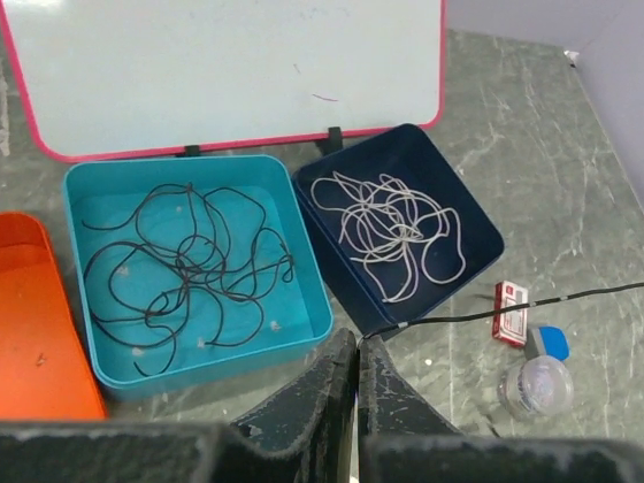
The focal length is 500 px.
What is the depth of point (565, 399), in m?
0.513
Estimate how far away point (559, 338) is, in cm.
58.2
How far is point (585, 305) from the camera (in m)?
0.654
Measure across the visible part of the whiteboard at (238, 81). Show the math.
Actual span ≈ 41.6 cm
Edge pixels: (18, 81), (442, 81)
Span in pixels = 442 - 18 = 424 px
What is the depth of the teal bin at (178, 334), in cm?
41.2
